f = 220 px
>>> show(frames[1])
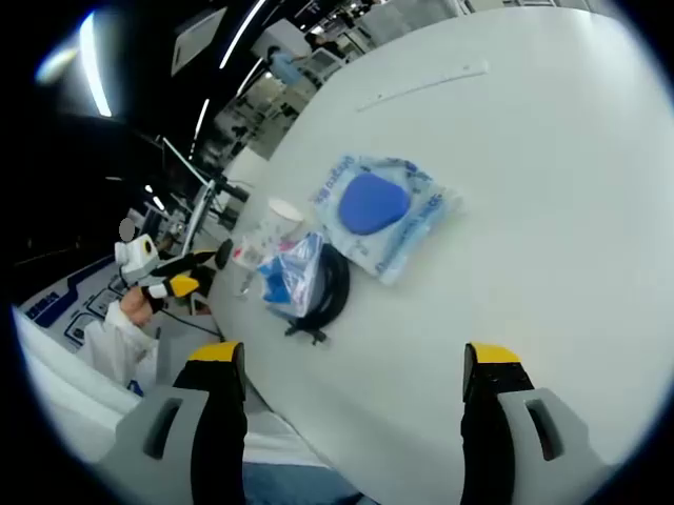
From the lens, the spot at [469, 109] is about 223 mm away.
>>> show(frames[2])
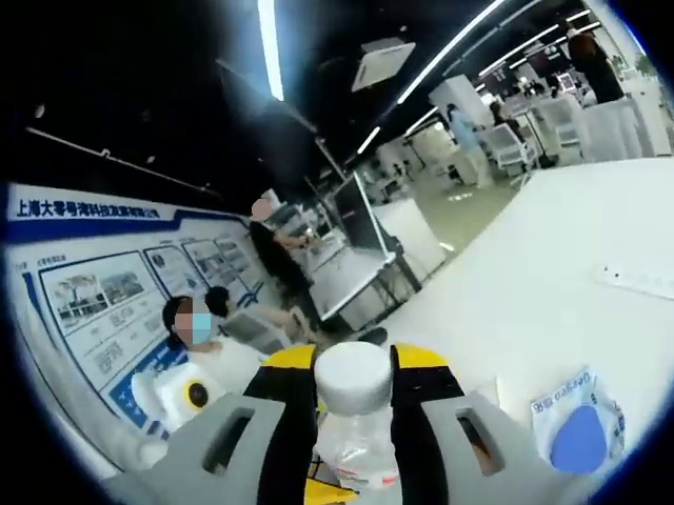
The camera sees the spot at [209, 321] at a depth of 783 mm.
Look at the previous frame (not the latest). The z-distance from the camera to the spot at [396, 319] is 185 mm.
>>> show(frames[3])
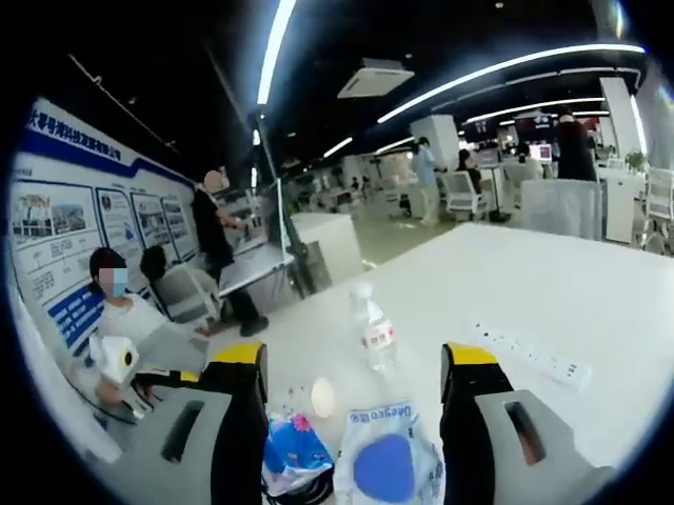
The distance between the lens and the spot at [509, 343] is 302 mm.
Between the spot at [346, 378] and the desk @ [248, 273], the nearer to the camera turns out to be the spot at [346, 378].
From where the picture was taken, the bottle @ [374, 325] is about 327 mm away.
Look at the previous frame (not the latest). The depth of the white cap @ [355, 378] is 83 mm.
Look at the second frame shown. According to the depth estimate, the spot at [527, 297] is 338 mm from the camera.
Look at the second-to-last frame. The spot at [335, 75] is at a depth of 2601 mm.
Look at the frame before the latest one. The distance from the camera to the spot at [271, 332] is 1522 mm.
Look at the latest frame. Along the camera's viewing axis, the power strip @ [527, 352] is 261 mm out.
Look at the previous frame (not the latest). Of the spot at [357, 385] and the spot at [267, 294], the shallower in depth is the spot at [357, 385].
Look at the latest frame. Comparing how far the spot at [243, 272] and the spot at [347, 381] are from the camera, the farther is the spot at [243, 272].
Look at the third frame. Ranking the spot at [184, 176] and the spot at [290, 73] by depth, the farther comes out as the spot at [184, 176].
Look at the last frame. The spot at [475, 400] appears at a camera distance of 53 mm.
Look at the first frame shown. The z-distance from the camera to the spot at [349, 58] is 2208 mm.
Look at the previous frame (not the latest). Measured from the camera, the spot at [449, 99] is 4023 mm away.
